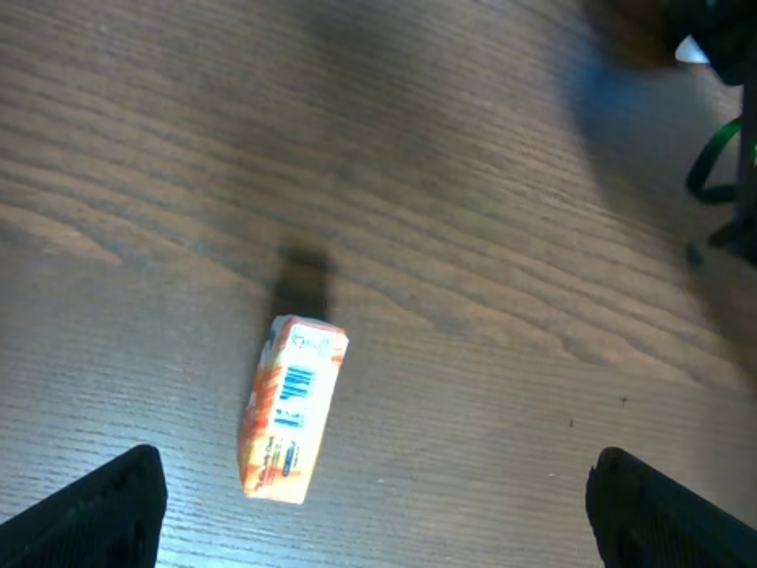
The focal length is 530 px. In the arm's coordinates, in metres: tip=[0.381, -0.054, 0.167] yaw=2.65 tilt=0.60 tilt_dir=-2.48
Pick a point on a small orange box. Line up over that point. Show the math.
Small orange box: pixel (306, 347)
Going straight down, the gripper lands at: (288, 398)
Offset right in the picture ≈ 0.007 m
Offset up in the picture ≈ 0.021 m
Picture right, in the arm's axes = (cos(yaw), sin(yaw)) = (cos(2.65), sin(2.65)) = (-0.882, 0.472)
Picture up, in the arm's axes = (-sin(yaw), cos(yaw)) = (-0.472, -0.882)
Move = offset right × picture right + offset up × picture up = 0.007 × (-0.882, 0.472) + 0.021 × (-0.472, -0.882) = (-0.016, -0.015) m
New position = tip + move = (0.381, -0.054) + (-0.016, -0.015) = (0.365, -0.069) m
Length of the move = √((-0.016)² + (-0.015)²) = 0.022 m
Already lined up (within 0.02 m)? 0.022 ≥ 0.02, so no
